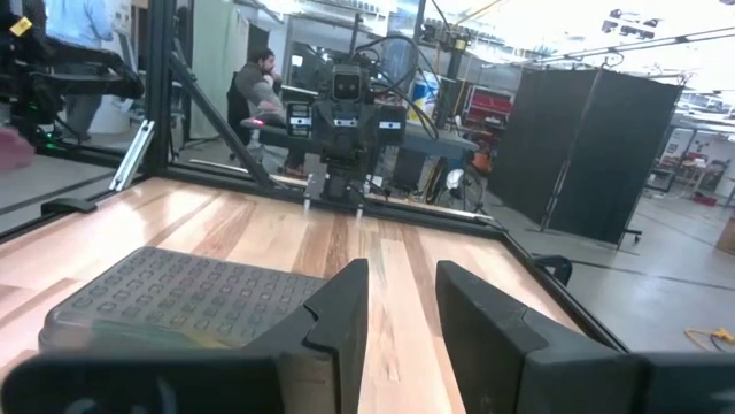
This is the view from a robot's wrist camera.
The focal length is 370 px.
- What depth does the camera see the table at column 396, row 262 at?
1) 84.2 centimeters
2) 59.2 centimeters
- 2
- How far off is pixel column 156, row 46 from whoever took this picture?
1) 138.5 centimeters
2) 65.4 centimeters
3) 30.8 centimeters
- 2
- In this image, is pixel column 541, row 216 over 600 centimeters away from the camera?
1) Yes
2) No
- 2
